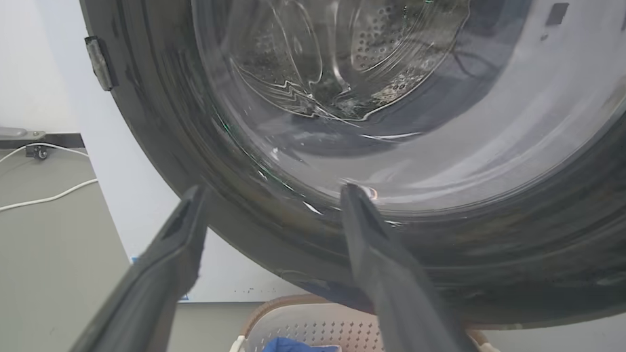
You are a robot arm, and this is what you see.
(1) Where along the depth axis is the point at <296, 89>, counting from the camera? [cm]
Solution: around 39.1 cm
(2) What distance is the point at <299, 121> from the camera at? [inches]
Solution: around 16.0 in
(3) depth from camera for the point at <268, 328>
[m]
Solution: around 0.424 m
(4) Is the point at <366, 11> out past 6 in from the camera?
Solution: yes
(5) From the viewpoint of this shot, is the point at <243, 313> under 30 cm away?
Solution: no
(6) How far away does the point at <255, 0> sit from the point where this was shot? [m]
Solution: around 0.324 m
